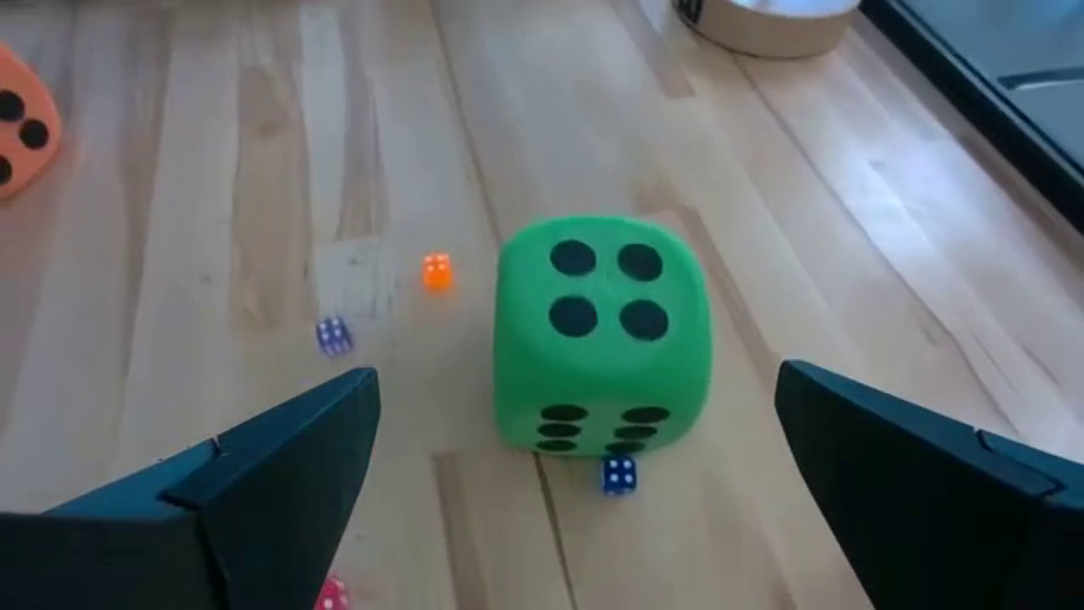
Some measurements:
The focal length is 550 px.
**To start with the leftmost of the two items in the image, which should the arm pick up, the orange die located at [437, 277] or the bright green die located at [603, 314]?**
the orange die

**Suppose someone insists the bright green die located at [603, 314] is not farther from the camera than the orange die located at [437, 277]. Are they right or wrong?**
right

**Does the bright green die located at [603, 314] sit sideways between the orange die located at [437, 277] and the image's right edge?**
yes

